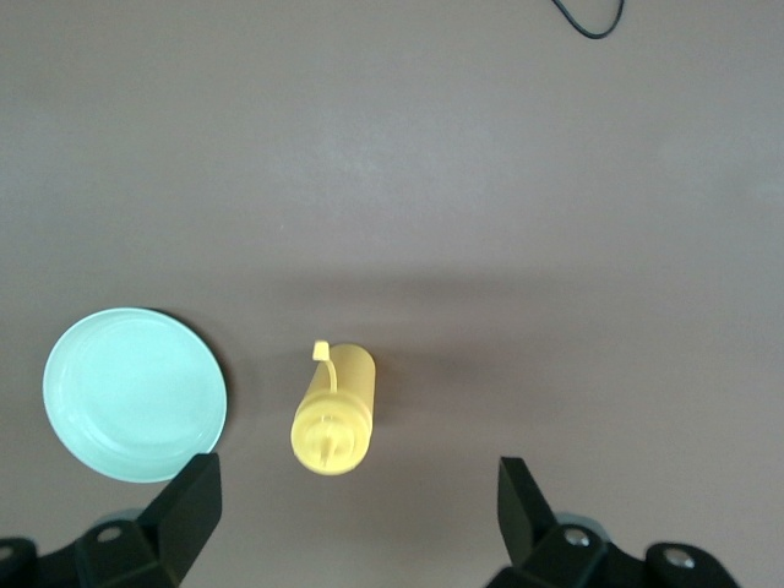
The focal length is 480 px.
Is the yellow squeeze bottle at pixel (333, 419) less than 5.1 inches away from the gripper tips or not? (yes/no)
no
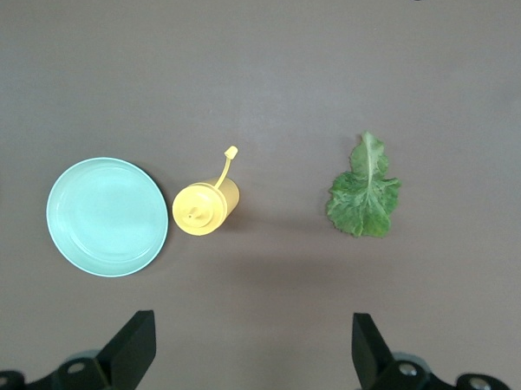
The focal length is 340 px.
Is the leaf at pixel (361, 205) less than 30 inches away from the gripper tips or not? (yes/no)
yes
